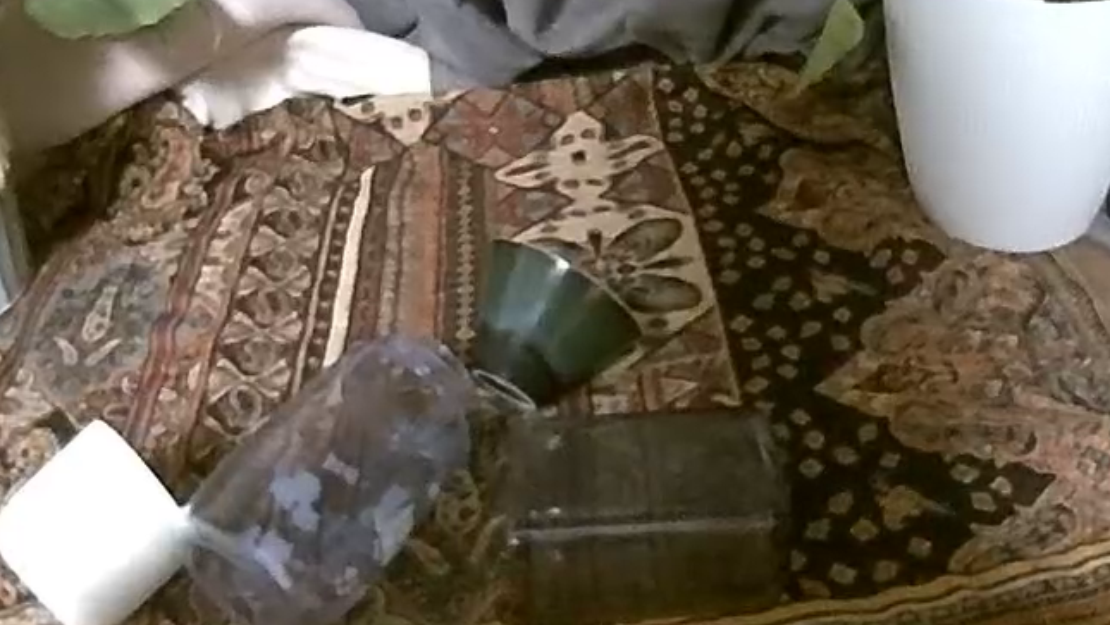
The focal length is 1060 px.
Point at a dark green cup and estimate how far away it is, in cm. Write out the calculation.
Pixel: (556, 329)
Edge pixels: (480, 291), (609, 367)
Size in pixels = √((609 − 480)² + (367 − 291)²) = 150 px
Physical size ≈ 6.3 cm
Distance from the camera = focal length × physical size / size in pixels = 1060 × 6.3 / 150 = 44.5 cm
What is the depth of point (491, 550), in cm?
39.3
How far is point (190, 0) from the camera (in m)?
0.514
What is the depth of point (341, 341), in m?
0.503
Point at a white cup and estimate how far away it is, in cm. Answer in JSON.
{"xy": [88, 532], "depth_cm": 35.1}
